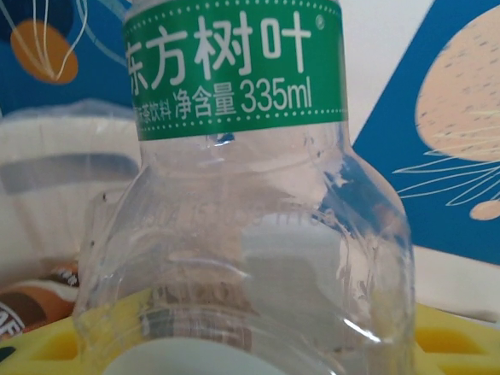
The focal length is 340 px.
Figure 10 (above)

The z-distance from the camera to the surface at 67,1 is 27.9 centimetres.
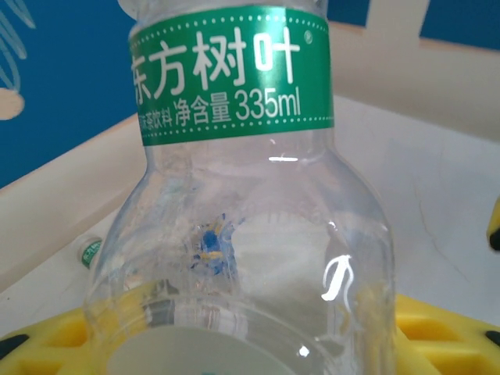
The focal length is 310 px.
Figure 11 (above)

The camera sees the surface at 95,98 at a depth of 41.6 centimetres.
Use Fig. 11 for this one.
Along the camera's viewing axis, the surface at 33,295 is 40.8 centimetres out.
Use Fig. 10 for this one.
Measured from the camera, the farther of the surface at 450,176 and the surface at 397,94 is the surface at 450,176.
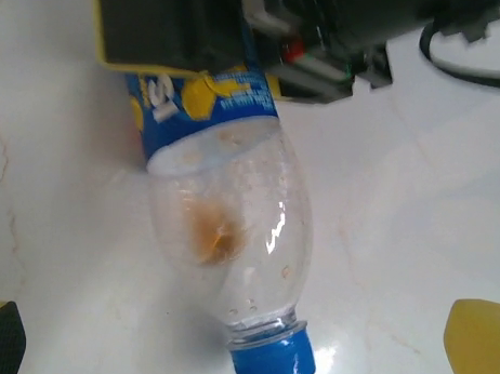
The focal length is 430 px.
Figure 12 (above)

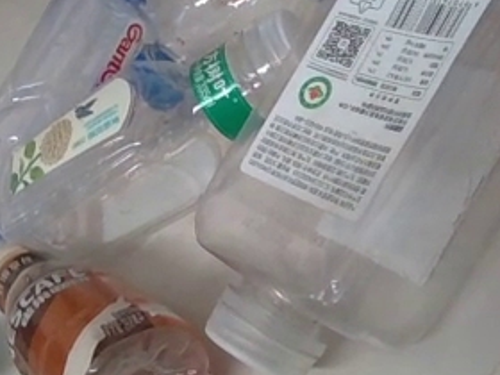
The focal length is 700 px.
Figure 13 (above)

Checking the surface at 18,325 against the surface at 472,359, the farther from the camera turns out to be the surface at 18,325.
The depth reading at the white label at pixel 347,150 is 22.8 centimetres.
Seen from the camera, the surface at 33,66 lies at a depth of 38.9 centimetres.
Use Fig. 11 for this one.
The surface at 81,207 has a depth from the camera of 46.6 centimetres.
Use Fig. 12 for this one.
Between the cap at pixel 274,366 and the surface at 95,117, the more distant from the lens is the surface at 95,117.
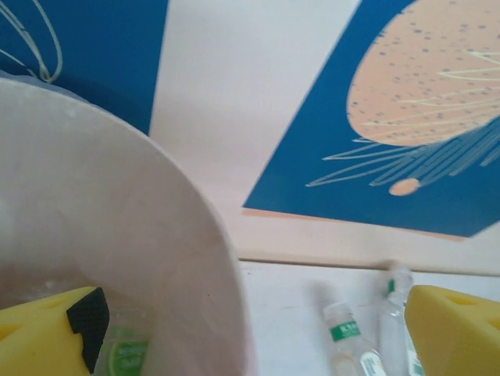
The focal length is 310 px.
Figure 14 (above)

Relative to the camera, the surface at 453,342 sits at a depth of 7.3 centimetres.
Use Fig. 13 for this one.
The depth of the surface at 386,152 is 21.6 centimetres.
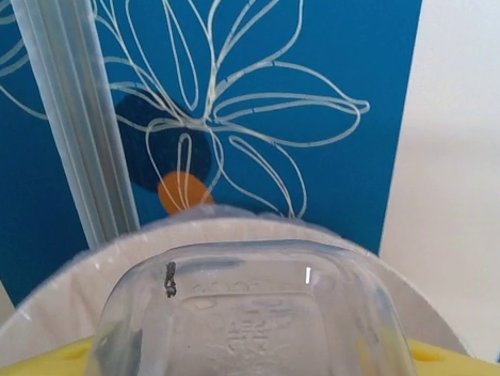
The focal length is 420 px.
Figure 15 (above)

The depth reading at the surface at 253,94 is 33.6 centimetres.
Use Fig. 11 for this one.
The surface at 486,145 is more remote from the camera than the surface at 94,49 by 16.2 centimetres.
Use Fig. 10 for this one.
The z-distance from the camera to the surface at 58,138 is 20.6 centimetres.
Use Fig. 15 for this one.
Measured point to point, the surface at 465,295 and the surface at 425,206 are 9.9 centimetres apart.
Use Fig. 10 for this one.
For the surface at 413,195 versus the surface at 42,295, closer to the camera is the surface at 42,295.
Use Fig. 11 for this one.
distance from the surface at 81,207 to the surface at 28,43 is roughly 22.9 centimetres
